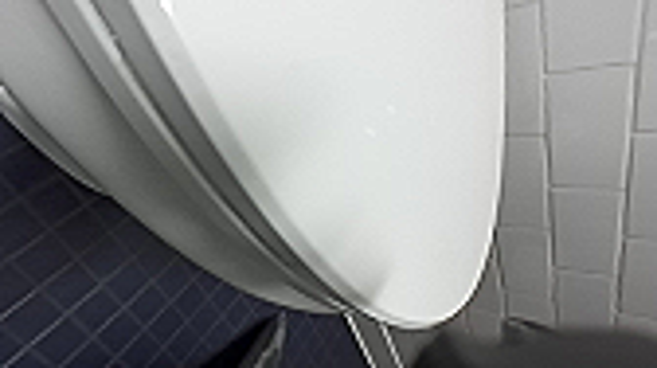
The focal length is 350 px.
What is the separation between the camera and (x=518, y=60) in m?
0.402

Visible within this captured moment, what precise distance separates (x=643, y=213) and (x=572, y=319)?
0.246m

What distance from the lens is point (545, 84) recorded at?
396 millimetres

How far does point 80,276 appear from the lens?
482mm

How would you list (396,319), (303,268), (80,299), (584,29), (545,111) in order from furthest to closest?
(80,299), (545,111), (584,29), (396,319), (303,268)

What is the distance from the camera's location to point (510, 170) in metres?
0.480

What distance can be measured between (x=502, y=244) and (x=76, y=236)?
63.6cm

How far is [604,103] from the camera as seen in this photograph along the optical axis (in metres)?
0.375

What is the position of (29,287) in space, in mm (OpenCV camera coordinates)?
(-371, 119, 439)

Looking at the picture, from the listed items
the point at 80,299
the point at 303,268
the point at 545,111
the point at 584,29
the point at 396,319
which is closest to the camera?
the point at 303,268

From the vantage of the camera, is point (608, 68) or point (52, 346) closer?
point (608, 68)

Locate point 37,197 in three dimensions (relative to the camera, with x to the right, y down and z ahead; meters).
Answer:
(-0.365, 0.006, 0.443)

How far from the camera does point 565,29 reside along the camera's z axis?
0.359m

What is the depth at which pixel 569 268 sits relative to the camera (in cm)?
52.2

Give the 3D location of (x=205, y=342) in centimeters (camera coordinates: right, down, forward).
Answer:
(-21.6, 27.4, 64.1)

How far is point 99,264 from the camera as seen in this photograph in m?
0.501

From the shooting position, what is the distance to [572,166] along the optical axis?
1.414 ft

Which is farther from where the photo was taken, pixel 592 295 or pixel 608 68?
pixel 592 295

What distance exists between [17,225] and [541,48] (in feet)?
2.127

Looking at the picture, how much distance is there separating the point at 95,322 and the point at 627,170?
2.349ft

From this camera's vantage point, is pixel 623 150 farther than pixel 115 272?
No

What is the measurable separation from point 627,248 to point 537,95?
243 millimetres

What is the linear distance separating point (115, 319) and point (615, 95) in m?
0.700
